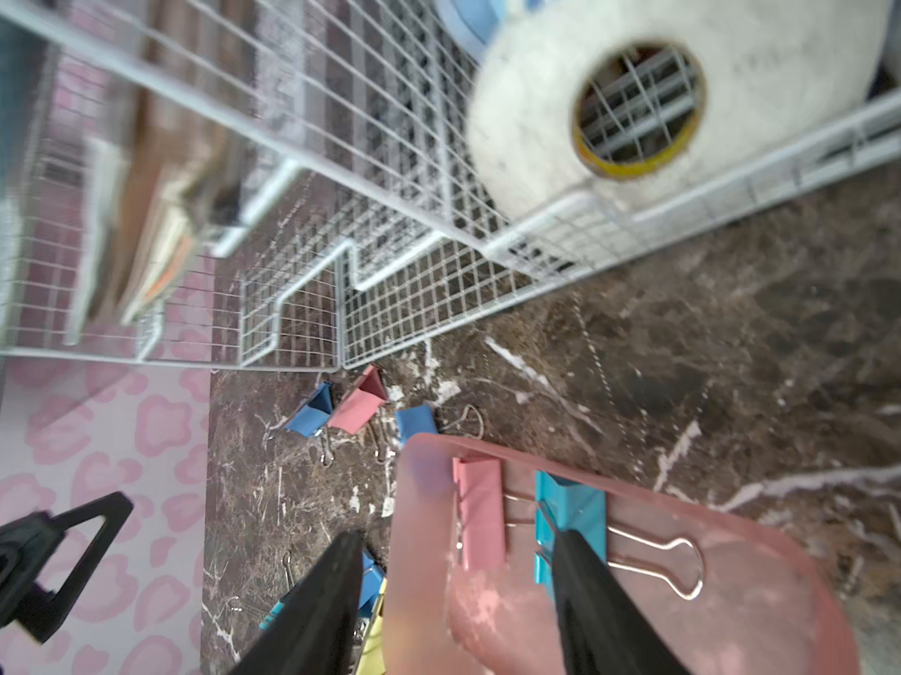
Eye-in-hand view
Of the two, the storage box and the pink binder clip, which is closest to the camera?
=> The storage box
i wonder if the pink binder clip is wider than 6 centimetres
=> No
